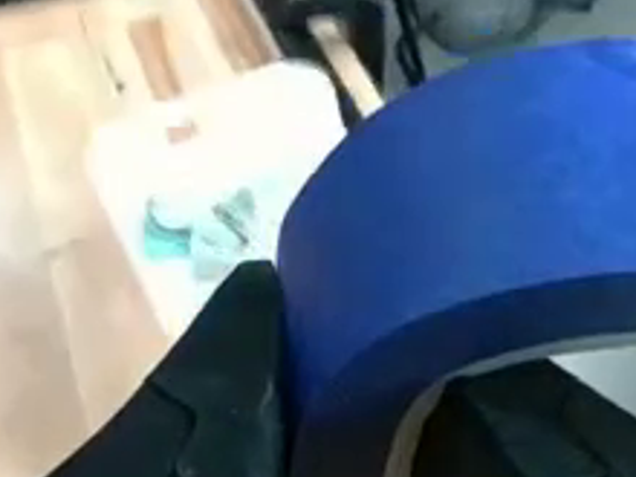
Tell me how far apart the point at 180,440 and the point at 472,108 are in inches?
1.42

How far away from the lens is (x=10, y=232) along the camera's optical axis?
534 mm

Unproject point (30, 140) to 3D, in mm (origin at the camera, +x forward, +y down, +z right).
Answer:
(580, -62, -183)

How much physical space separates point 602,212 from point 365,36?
0.58 m

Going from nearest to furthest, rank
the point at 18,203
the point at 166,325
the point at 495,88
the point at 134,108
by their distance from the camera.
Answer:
the point at 495,88 → the point at 166,325 → the point at 18,203 → the point at 134,108

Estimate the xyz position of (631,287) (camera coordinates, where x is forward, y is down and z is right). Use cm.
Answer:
(7.0, 0.3, 2.2)

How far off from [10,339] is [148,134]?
0.428 feet

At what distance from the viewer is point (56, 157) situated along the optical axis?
57.2cm

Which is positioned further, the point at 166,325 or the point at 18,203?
the point at 18,203

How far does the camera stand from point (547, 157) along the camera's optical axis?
2.96 inches

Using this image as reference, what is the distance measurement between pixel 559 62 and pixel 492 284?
22mm

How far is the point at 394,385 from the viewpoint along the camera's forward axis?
0.08 metres

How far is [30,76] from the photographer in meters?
0.62

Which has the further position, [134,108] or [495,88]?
[134,108]

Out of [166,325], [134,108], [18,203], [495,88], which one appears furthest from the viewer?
[134,108]

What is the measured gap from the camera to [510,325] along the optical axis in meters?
0.07

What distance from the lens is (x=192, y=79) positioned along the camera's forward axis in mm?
616

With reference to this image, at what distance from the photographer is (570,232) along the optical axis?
0.07 meters

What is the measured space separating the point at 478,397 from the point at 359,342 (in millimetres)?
10

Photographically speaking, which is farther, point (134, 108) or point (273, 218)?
point (134, 108)

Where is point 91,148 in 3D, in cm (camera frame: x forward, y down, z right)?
(57.6, -5.6, -14.3)

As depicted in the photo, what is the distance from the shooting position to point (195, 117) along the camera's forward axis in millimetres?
495
